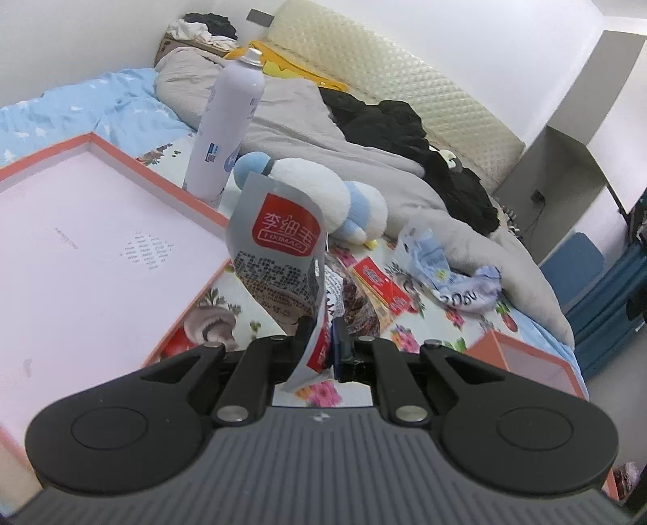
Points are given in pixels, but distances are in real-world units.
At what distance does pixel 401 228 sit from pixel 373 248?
7.7cm

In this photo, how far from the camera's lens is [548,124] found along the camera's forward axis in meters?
1.539

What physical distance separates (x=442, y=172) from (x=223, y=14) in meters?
1.845

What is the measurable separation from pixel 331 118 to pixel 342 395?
866mm

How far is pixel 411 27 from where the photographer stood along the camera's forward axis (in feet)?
4.726

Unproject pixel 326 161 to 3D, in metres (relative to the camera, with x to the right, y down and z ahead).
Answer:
(0.002, -0.177, 0.561)

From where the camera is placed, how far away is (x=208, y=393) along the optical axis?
0.244 ft

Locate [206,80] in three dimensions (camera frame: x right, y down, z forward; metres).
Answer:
(-0.326, -0.477, 0.684)

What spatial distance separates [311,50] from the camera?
5.005 ft

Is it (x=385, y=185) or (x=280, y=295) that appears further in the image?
(x=385, y=185)

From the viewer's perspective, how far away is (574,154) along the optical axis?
148.1cm

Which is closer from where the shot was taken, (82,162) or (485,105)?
(82,162)

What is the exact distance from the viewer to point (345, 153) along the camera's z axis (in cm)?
64.3

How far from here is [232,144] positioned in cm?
33.6

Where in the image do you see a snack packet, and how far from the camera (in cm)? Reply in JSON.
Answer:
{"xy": [279, 250], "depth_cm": 11.9}

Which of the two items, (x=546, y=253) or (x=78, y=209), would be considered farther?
(x=546, y=253)

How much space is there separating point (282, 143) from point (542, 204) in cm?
212.5

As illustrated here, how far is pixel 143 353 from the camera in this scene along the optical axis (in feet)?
0.729
